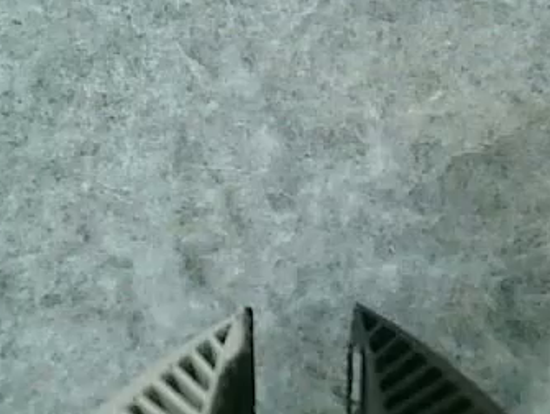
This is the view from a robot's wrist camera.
So how far away from us is pixel (53, 189) in this picture? A rough figure will do.
Answer:
approximately 7 inches
how far pixel (283, 308) from pixel (467, 51)
A rough figure will do.
Answer:
approximately 3 inches
depth of pixel (385, 133)
A rough figure will do.
Answer:
approximately 7 inches
At what distance from the camera does pixel (283, 308) appear? A rough figure will do.
Answer:
approximately 7 inches
What is the distance between pixel (50, 286) and pixel (53, 189), measured point to point? A rough figure will do.
Answer:
approximately 1 inch
the camera and pixel (82, 207) less than 5 inches apart? Write 1 for yes and 0 for no.
Answer:
0
Check: pixel (542, 22) nearer than 10 inches to camera? Write 1 for yes and 0 for no.
Answer:
1
